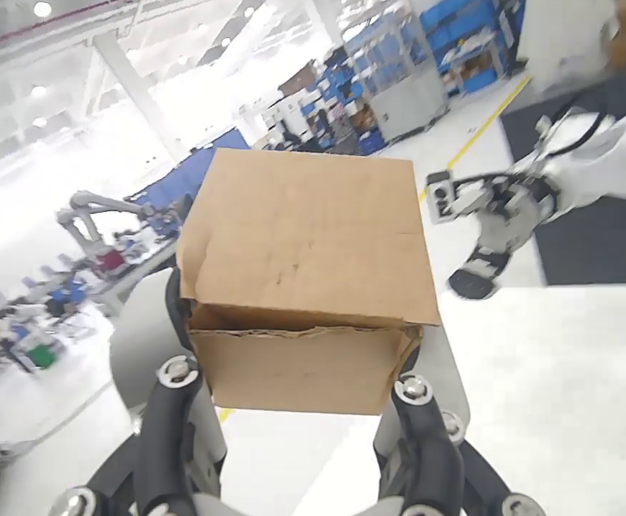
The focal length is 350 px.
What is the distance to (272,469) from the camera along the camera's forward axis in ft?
4.851

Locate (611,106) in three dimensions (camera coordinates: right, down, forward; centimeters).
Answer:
(76.9, -39.5, 91.7)

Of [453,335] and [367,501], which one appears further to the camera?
[453,335]

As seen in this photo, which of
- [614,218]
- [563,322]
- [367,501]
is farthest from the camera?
[614,218]

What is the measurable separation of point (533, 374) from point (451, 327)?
0.207 m

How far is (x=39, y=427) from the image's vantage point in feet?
11.256

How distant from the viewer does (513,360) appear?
0.592 meters

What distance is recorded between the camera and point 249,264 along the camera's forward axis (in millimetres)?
105

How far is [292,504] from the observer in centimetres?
127.5

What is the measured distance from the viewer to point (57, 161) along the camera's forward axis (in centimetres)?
694.9

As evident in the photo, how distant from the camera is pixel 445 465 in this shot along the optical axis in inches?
2.45

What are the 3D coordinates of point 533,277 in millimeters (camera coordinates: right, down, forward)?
(1146, 98, 1809)

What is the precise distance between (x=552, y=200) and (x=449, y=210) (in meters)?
0.117

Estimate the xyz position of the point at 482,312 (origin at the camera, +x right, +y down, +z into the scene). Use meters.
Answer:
(0.362, 0.116, 0.736)

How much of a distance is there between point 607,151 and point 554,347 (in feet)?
1.080

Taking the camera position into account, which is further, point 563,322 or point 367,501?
point 563,322

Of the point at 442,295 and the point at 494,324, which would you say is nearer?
the point at 494,324

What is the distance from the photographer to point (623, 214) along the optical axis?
1021 millimetres

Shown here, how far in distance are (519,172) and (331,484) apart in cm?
55.4

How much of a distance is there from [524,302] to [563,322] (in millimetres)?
97

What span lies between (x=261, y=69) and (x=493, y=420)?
9065mm

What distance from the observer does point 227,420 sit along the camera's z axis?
1.974m

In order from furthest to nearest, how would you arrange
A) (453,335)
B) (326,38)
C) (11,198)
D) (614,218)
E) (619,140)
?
(326,38), (11,198), (614,218), (453,335), (619,140)
